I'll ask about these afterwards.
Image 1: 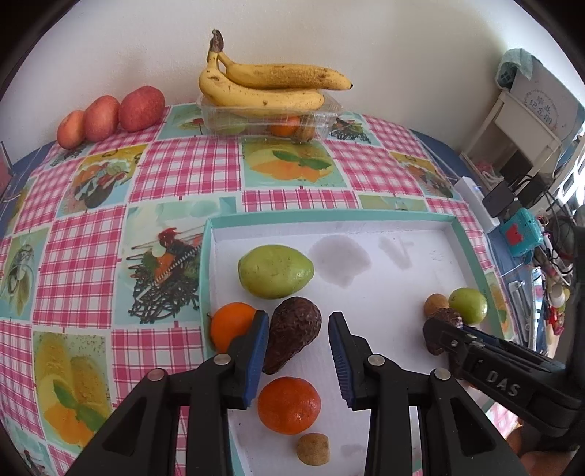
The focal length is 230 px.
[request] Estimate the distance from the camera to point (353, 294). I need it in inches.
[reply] About 7.2 inches
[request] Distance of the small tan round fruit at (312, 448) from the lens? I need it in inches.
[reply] About 4.1 inches
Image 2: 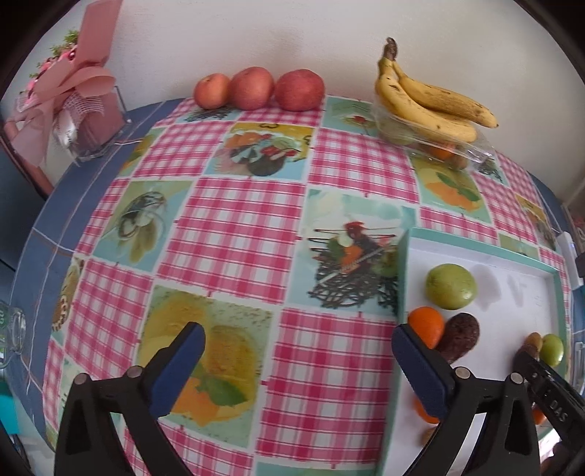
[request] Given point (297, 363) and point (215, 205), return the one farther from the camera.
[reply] Point (215, 205)
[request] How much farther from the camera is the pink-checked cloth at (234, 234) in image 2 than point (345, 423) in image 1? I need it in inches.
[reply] 2.6 inches
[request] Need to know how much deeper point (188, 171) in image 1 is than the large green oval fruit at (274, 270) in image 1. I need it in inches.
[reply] About 2.5 inches
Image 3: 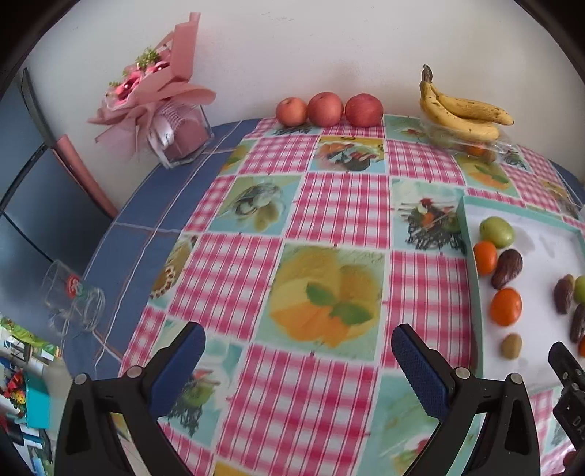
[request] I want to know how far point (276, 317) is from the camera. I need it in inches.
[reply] About 8.4 inches
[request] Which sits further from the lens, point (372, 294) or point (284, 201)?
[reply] Point (284, 201)
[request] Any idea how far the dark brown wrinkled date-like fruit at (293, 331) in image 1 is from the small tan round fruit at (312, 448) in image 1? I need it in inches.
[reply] About 3.2 inches
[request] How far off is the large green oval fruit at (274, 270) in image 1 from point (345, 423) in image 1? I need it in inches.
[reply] About 4.9 inches
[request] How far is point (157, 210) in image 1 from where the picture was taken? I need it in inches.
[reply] About 7.0 inches
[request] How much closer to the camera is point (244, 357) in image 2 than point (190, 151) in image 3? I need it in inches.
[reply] 10.9 inches
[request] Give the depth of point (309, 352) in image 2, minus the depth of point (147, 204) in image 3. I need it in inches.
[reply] -9.2 inches
